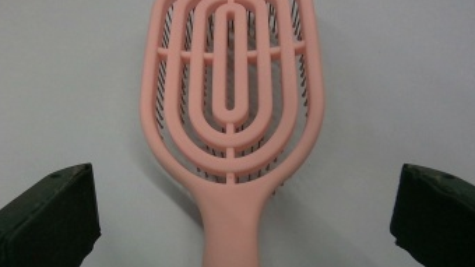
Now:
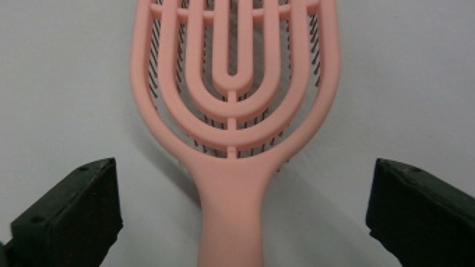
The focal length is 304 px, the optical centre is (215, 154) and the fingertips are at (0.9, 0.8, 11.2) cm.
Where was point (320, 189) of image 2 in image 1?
[314, 210]
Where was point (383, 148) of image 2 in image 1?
[372, 172]
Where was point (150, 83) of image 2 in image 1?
[156, 115]
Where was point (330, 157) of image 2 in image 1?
[322, 180]
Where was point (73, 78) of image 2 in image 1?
[84, 110]
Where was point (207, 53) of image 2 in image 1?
[208, 88]
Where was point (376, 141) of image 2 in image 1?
[365, 165]
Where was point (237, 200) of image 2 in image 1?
[235, 221]
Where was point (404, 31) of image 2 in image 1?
[387, 63]
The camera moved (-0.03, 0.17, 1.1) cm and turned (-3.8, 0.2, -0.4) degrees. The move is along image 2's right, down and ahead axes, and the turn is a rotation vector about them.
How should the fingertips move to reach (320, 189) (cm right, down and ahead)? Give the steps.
Match in image 1: (314, 210)
Lens distortion: small
Corrected for the turn = (314, 210) rotated by (3.8, -0.2, 0.4) degrees = (312, 190)
Parallax in x = 312 - 320 = -8 px, too small to triangulate
Estimated depth ≈ 12.7 cm
Right of the camera = (x - centre x) * depth / focal length = (320 - 215) * 12.7 / 304 = 4.4 cm
Down from the camera = (y - centre y) * depth / focal length = (189 - 154) * 12.7 / 304 = 1.5 cm
Offset = (right, down, depth) - fingertips = (4.4, 1.5, 12.7) - (0.9, 0.8, 11.2) = (3.5, 0.7, 1.5) cm
Between the fingers? maybe
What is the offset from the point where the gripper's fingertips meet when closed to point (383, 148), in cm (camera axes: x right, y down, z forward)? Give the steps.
Match in image 1: (372, 172)
Lens distortion: small
Corrected for the turn = (372, 172) rotated by (3.8, -0.2, 0.4) degrees = (370, 153)
Parallax in x = 370 - 383 = -13 px
Pixels from centre = 370 - 215 = 155 px
Depth = (focal length * move right - pixels from centre * move ahead) / parallax = (304 * (-0.03) - 155 * 1.1) / (-13) = (-9.12 - 170.5) / (-13) = -179.62 / (-13) = 13.8 cm
Right of the camera = (x - centre x) * depth / focal length = (383 - 215) * 13.8 / 304 = 7.6 cm
Down from the camera = (y - centre y) * depth / focal length = (148 - 154) * 13.8 / 304 = -0.3 cm
Offset = (right, down, depth) - fingertips = (7.6, -0.3, 13.8) - (0.9, 0.8, 11.2) = (6.7, -1.1, 2.6) cm
Between the fingers? no
